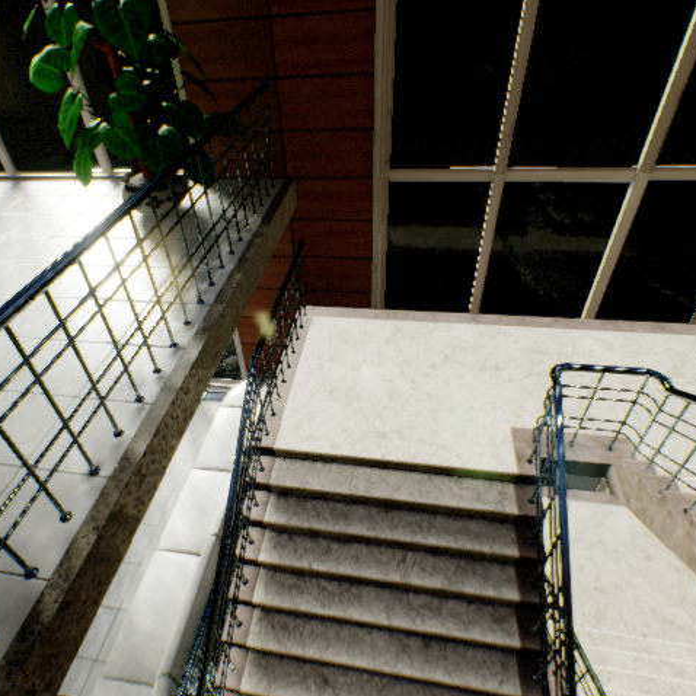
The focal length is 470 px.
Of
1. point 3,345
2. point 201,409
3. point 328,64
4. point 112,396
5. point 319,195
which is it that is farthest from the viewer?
point 201,409

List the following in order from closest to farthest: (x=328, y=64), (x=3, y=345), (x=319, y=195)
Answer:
(x=3, y=345), (x=328, y=64), (x=319, y=195)

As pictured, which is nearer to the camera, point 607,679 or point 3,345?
point 3,345

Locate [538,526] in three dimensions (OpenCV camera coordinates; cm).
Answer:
(155, 148, 401)

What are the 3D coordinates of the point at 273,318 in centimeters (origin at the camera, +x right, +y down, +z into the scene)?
(-75, -29, 452)

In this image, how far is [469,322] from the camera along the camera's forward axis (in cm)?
601

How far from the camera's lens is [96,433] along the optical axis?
95.9 inches

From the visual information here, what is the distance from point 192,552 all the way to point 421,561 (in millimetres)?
2429

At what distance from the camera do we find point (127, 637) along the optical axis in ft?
13.9

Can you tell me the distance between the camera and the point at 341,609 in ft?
13.3

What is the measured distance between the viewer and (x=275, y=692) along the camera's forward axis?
12.7 ft

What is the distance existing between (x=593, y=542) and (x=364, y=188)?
6.35 meters

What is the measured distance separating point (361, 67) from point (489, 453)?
385cm

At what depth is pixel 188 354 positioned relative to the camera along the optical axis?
9.61ft

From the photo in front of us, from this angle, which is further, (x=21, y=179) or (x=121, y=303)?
(x=21, y=179)

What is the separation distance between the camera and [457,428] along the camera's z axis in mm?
4697

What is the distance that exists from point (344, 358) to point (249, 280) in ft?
6.38

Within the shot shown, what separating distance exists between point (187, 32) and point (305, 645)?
5773mm

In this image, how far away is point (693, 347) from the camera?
18.3 feet

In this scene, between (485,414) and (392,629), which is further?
(485,414)

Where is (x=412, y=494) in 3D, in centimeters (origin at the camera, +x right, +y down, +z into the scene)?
(58, 134, 433)

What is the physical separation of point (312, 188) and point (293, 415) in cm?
257

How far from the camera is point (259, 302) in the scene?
252 inches
